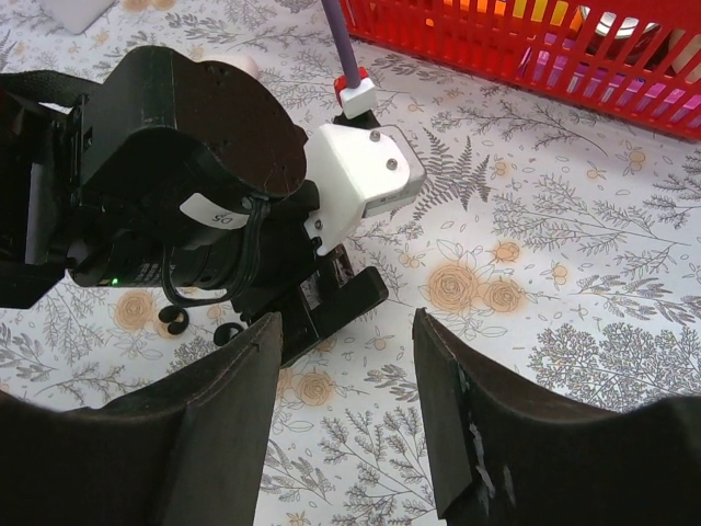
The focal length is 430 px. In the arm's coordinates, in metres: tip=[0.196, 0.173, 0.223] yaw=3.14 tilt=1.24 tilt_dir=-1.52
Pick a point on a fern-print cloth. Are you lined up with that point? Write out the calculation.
Fern-print cloth: at (549, 240)
Going straight down, the gripper lands at: (392, 384)
Offset right in the picture ≈ 0.137 m
Offset up in the picture ≈ 0.115 m
Picture right, in the arm's axes = (cos(yaw), sin(yaw)) = (cos(3.14), sin(3.14)) = (-1.000, 0.002)
Picture up, in the arm's axes = (-sin(yaw), cos(yaw)) = (-0.002, -1.000)
Move = offset right · picture right + offset up · picture up = 0.137 · (-1.000, 0.002) + 0.115 · (-0.002, -1.000) = (-0.137, -0.115) m
Target = tip + move = (0.196, 0.173) + (-0.137, -0.115) = (0.059, 0.058) m
Length of the move = √((-0.137)² + (-0.115)²) = 0.179 m
Lined up (within 0.02 m)? 0.179 ≥ 0.02, so no
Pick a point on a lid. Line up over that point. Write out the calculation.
Lid: at (607, 21)
Going straight down, the gripper lands at: (392, 384)
Offset right in the picture ≈ 0.172 m
Offset up in the picture ≈ 0.241 m
Picture right, in the arm's axes = (cos(yaw), sin(yaw)) = (cos(3.14), sin(3.14)) = (-1.000, 0.002)
Picture up, in the arm's axes = (-sin(yaw), cos(yaw)) = (-0.002, -1.000)
Move = offset right · picture right + offset up · picture up = 0.172 · (-1.000, 0.002) + 0.241 · (-0.002, -1.000) = (-0.172, -0.241) m
Target = tip + move = (0.196, 0.173) + (-0.172, -0.241) = (0.024, -0.068) m
Length of the move = √((-0.172)² + (-0.241)²) = 0.296 m
Lined up to begin with (within 0.02 m)? 0.296 ≥ 0.02, so no
